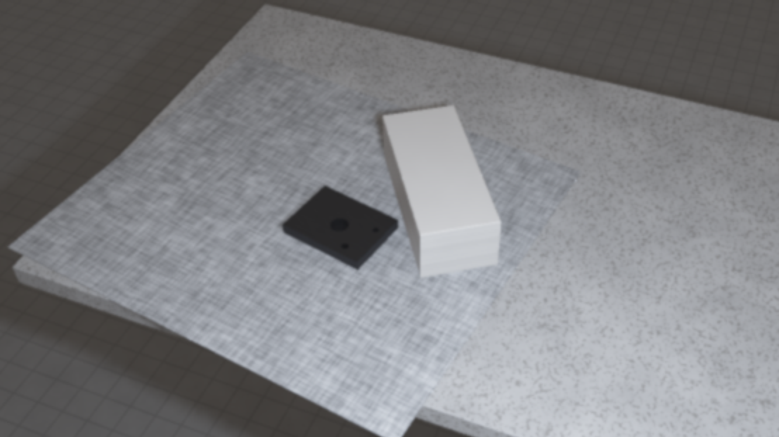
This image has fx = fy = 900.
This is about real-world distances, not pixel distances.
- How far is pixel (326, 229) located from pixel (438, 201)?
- approximately 13.4 cm
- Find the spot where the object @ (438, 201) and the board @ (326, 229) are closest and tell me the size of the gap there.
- approximately 0.7 cm
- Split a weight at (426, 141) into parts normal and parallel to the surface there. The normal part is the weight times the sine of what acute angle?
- approximately 90°
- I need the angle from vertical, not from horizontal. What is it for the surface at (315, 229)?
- approximately 90°
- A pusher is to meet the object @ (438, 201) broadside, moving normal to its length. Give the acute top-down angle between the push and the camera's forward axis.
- approximately 79°
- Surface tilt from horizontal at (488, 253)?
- approximately 90°
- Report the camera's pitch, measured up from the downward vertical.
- approximately 45°
